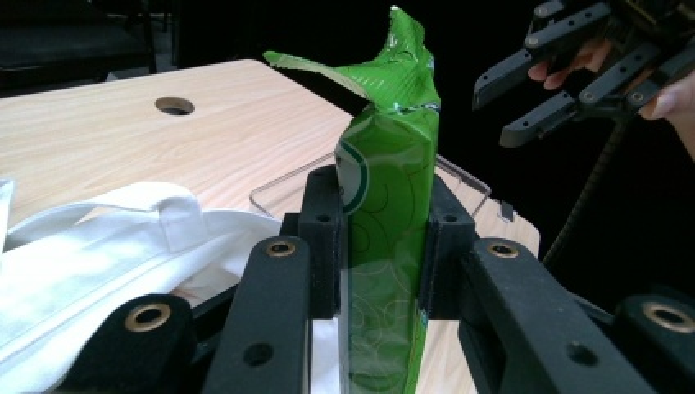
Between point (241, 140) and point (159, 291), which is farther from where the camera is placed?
point (241, 140)

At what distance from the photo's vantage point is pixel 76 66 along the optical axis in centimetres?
87.2

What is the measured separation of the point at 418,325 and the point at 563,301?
1.77 inches

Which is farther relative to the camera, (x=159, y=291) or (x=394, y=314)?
(x=159, y=291)

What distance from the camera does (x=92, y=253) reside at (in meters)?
0.198

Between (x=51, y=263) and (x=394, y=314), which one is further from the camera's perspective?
(x=51, y=263)

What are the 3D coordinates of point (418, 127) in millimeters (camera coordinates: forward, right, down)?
(77, 15, -15)

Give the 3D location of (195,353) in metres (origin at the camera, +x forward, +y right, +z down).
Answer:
(0.062, -0.027, 0.028)

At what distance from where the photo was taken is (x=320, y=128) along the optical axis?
0.566 metres

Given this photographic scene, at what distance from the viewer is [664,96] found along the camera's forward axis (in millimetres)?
192

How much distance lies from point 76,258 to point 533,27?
30.7cm

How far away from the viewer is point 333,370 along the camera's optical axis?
22.9 cm

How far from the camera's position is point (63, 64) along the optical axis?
84.7 centimetres

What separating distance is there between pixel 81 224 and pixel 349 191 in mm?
202

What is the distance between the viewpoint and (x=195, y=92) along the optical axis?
0.524m

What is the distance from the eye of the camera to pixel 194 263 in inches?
9.20

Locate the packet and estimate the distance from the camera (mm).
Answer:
(389, 215), 85 mm

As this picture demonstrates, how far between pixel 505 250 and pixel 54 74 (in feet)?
3.616
